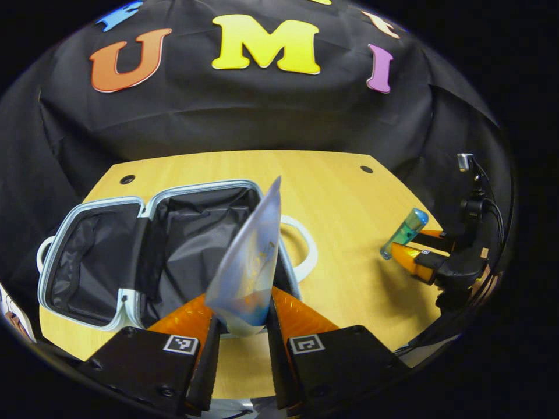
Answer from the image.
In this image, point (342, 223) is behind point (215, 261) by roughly 0.123 meters.
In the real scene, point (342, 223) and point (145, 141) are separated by 0.646 meters, point to point.
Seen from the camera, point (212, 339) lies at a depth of 0.065 meters.
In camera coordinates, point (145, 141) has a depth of 0.452 meters.
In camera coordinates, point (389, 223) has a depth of 0.414 meters.
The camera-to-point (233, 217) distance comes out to 0.342 meters.
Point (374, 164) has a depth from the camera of 0.670 meters.
